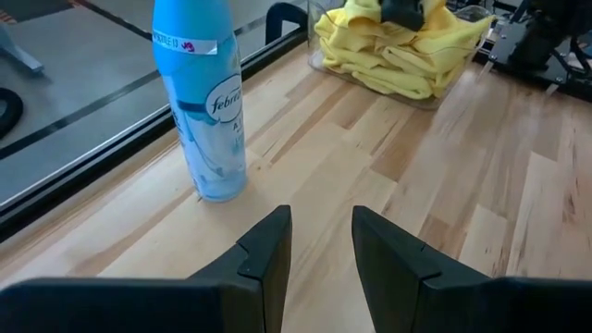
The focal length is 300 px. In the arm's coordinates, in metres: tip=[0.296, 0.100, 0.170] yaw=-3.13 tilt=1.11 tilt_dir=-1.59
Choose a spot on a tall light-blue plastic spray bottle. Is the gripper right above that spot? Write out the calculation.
Tall light-blue plastic spray bottle: at (196, 49)
Where the gripper would land: below the picture
Gap right in the picture ≈ -0.076 m
Gap up in the picture ≈ 0.126 m
Picture right, in the arm's axes = (cos(yaw), sin(yaw)) = (cos(-3.13), sin(-3.13)) = (-1.000, -0.012)
Picture up, in the arm's axes = (-sin(yaw), cos(yaw)) = (0.012, -1.000)
Move = gap right * picture right + gap up * picture up = -0.076 * (-1.000, -0.012) + 0.126 * (0.012, -1.000) = (0.078, -0.125) m
New position = tip + move = (0.296, 0.100) + (0.078, -0.125) = (0.374, -0.025) m
Distance to move = sqrt(0.078^2 + (-0.125)^2) = 0.147 m
Lined up (within 0.02 m)? 0.147 >= 0.02, so no
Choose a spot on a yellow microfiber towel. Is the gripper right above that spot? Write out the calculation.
Yellow microfiber towel: at (405, 61)
Where the gripper would land: below the picture
Gap right in the picture ≈ 0.150 m
Gap up in the picture ≈ 0.343 m
Picture right, in the arm's axes = (cos(yaw), sin(yaw)) = (cos(-3.13), sin(-3.13)) = (-1.000, -0.012)
Picture up, in the arm's axes = (-sin(yaw), cos(yaw)) = (0.012, -1.000)
Move = gap right * picture right + gap up * picture up = 0.150 * (-1.000, -0.012) + 0.343 * (0.012, -1.000) = (-0.146, -0.345) m
New position = tip + move = (0.296, 0.100) + (-0.146, -0.345) = (0.150, -0.245) m
Distance to move = sqrt((-0.146)^2 + (-0.345)^2) = 0.375 m
Lined up (within 0.02 m)? 0.375 >= 0.02, so no
